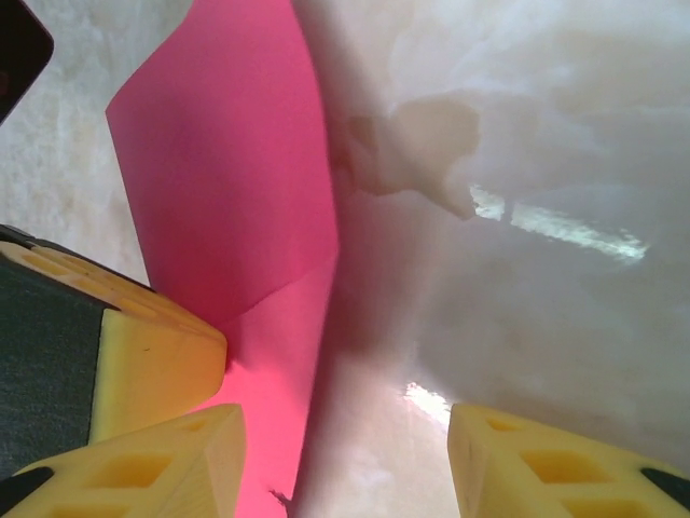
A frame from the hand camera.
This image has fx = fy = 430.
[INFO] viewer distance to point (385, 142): 11.2 centimeters
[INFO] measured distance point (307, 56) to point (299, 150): 2.9 centimeters
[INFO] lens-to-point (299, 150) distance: 13.3 centimeters
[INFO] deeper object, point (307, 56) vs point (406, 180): Point (307, 56)
